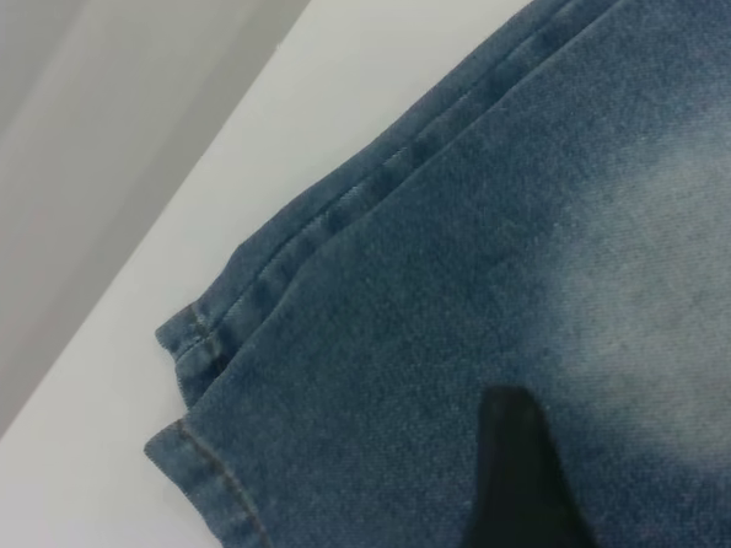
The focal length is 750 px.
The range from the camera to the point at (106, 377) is 0.28 m.
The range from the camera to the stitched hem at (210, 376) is 0.26 m.
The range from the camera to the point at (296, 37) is 0.29 m.
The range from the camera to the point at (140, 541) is 0.26 m.
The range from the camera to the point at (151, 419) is 0.27 m.
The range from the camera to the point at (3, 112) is 0.30 m.
